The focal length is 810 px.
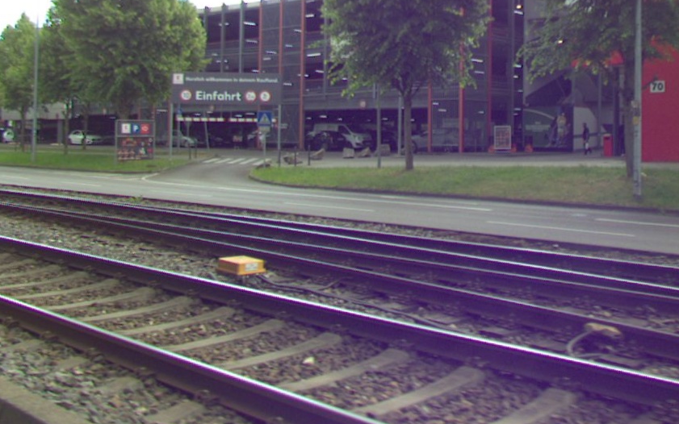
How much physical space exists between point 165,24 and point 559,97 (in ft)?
87.0

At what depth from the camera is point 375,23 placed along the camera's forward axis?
26.1 meters

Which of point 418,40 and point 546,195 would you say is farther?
point 418,40

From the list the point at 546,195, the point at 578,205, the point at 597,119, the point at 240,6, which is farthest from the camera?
the point at 240,6

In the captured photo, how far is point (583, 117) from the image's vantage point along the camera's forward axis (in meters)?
48.6

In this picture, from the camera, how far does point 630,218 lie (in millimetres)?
17773

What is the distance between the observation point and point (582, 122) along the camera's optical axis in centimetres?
4863

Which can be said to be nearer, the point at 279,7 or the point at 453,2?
the point at 453,2

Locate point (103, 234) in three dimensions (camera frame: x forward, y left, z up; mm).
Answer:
(12175, 3304, -283)

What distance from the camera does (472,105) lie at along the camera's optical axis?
47.1 m

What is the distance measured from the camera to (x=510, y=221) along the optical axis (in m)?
15.7

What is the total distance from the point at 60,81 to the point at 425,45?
23.6 metres

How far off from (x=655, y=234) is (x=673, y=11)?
10088 mm

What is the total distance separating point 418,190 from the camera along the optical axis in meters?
25.4

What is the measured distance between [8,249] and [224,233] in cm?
302

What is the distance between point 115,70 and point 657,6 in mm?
28999

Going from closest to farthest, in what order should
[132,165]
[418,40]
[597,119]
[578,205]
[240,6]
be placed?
[578,205], [418,40], [132,165], [597,119], [240,6]

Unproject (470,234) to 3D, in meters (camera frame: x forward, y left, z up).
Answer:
(12.44, -2.03, -0.33)

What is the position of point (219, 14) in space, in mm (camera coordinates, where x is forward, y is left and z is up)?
(63506, 9285, 15115)

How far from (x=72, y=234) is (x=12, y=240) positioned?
99cm

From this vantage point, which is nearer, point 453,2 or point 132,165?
point 453,2

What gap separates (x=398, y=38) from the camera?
25.6 metres

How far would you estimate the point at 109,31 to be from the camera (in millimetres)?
40926
